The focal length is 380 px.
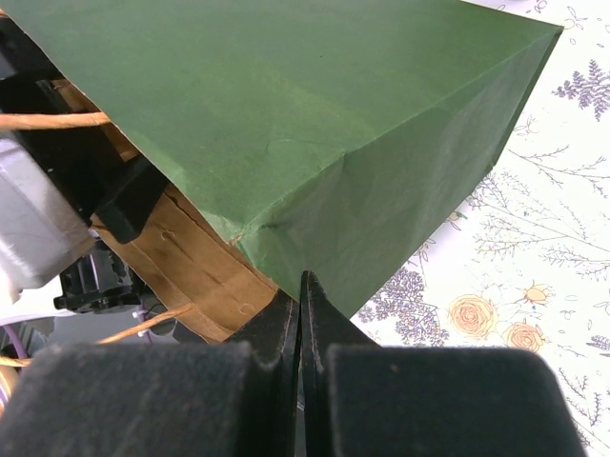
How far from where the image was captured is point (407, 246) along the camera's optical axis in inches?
8.49

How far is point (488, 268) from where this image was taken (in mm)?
316

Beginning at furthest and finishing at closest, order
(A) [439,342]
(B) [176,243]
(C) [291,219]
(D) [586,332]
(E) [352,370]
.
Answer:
(A) [439,342] → (D) [586,332] → (B) [176,243] → (C) [291,219] → (E) [352,370]

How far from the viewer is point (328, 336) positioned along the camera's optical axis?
0.083 metres

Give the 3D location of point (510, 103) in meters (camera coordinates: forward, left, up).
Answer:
(0.230, -0.127, 0.080)

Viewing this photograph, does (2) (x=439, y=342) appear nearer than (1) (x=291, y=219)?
No

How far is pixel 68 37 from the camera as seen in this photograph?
141mm

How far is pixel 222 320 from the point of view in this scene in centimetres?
19.8

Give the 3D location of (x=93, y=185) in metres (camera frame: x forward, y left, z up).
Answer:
(0.191, 0.108, 0.024)

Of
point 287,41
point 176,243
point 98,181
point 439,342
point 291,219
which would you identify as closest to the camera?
point 291,219

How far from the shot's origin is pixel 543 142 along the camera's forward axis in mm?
295

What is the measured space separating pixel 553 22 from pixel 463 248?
0.632ft

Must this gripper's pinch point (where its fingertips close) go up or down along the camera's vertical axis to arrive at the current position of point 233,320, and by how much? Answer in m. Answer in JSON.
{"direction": "down", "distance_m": 0.027}

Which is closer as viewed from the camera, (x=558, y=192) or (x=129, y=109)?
(x=129, y=109)

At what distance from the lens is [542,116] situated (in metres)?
0.295

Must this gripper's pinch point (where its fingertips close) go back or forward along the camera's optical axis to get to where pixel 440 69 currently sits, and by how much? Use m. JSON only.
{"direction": "forward", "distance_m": 0.020}

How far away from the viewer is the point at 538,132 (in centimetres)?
29.7

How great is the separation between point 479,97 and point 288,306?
0.147m

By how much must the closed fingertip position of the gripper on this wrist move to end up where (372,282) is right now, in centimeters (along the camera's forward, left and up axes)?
(4.5, -3.6, -0.7)

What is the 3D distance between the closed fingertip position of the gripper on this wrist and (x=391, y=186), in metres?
0.055

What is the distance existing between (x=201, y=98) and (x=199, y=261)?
0.358 ft

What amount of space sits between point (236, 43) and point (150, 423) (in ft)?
0.499

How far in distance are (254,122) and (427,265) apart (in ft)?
0.859

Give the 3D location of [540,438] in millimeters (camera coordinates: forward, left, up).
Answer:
(29, -18, -16)

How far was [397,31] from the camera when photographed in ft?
0.588

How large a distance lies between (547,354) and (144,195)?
1.033 ft
